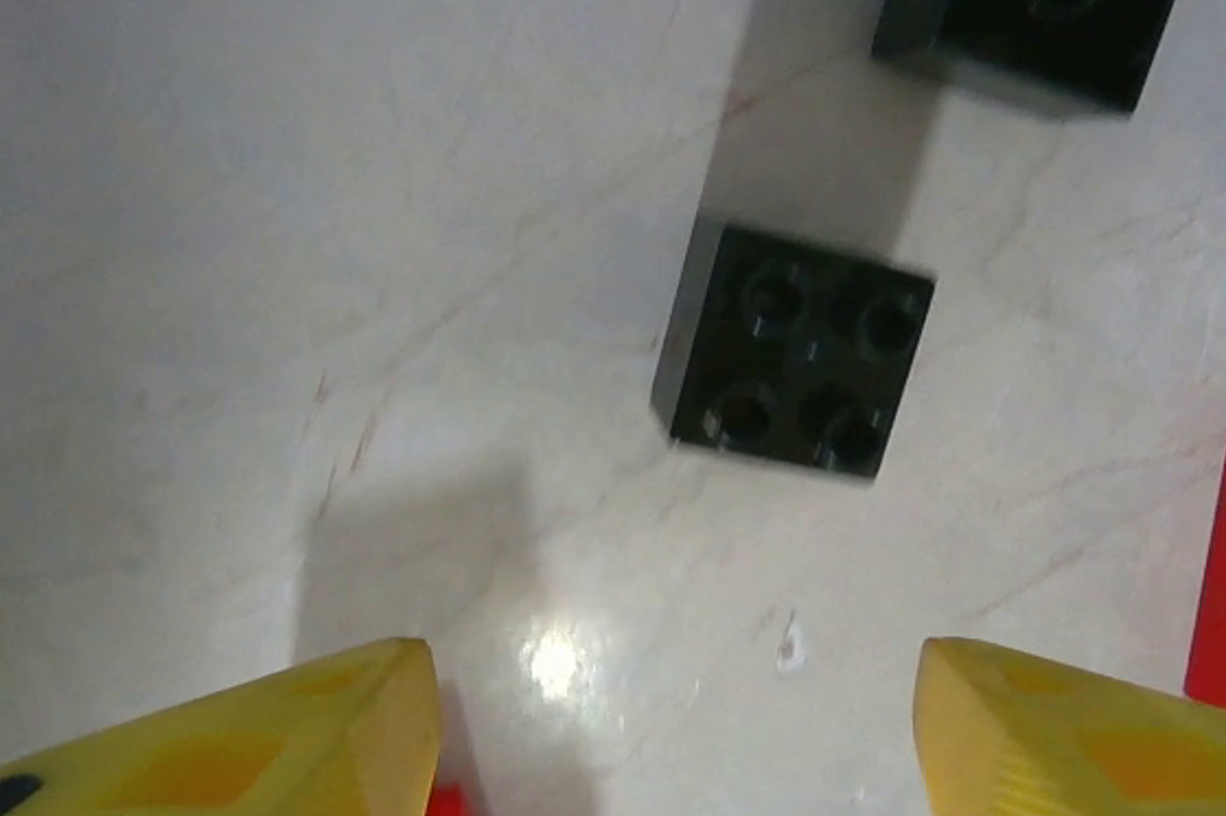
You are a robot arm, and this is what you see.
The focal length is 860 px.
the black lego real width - 0.036 metres
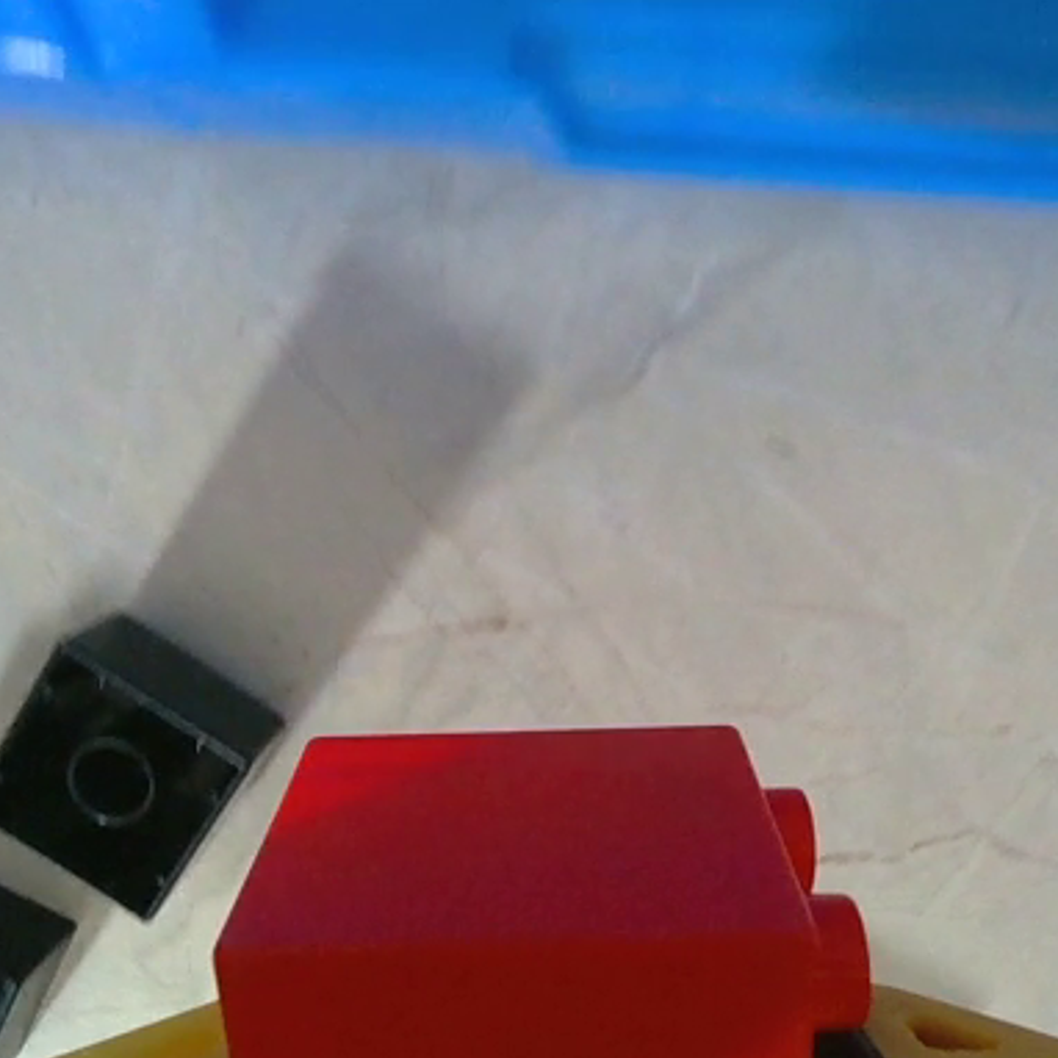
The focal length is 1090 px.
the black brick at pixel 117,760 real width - 0.031 metres
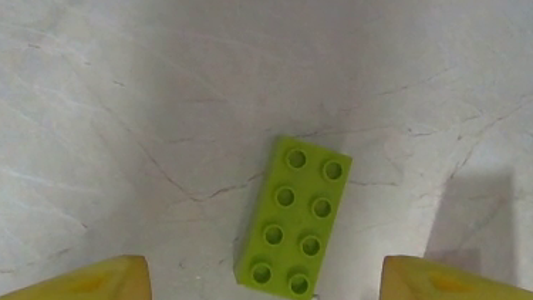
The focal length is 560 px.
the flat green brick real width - 0.034 metres
